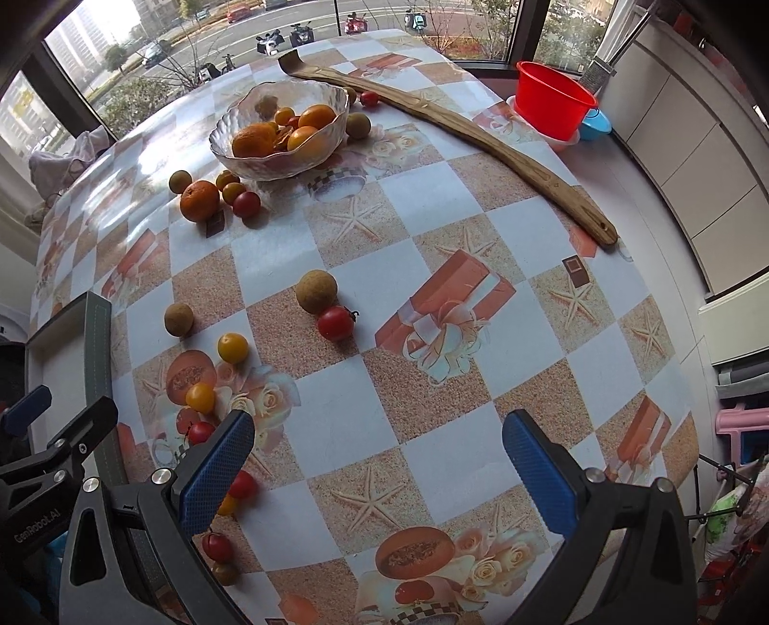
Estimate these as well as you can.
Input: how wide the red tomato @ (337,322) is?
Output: Around 2.2 cm across.
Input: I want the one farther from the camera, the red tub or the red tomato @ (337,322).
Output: The red tub is more distant.
